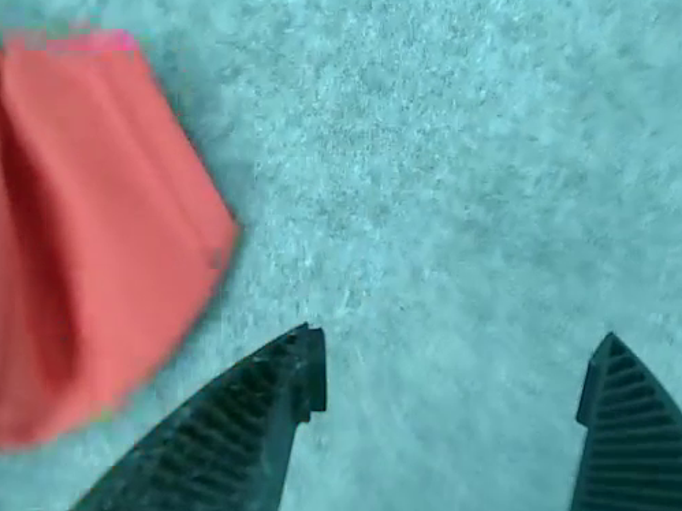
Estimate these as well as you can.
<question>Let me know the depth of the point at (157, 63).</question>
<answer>It's about 8.3 in away.</answer>
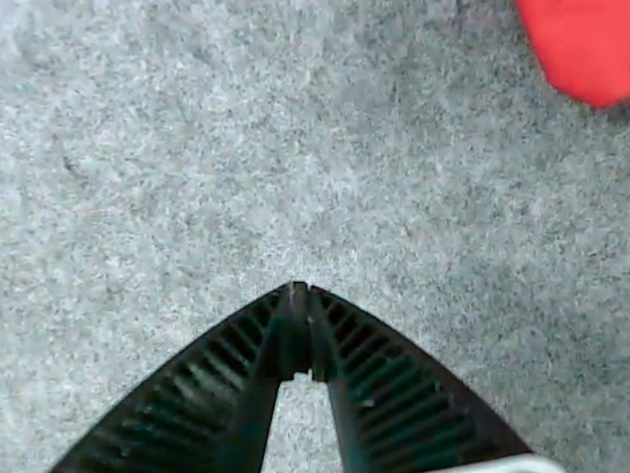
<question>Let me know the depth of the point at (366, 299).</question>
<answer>It's about 7.4 in away.</answer>
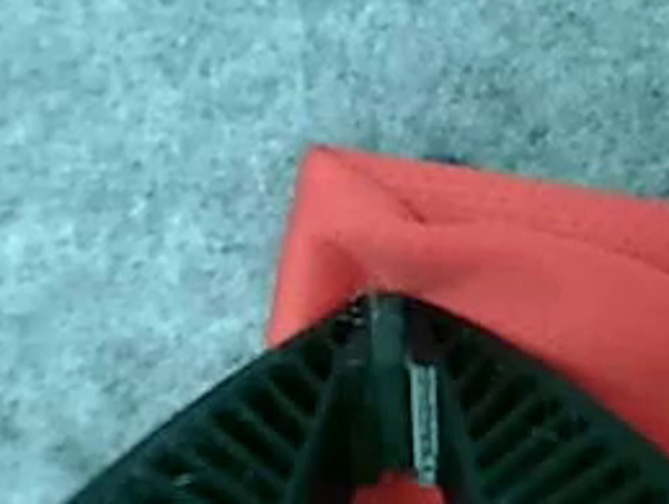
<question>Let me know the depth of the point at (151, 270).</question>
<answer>It's about 4.9 in away.</answer>
